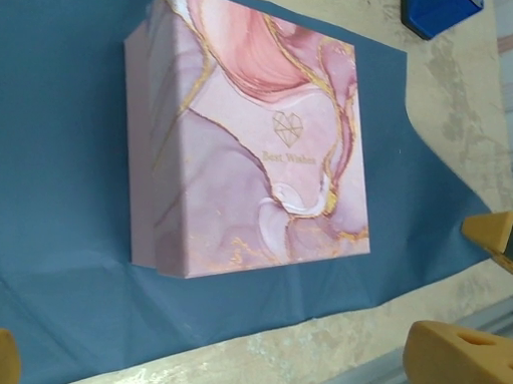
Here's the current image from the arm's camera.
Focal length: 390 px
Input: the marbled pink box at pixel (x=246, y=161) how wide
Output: 15.7 centimetres
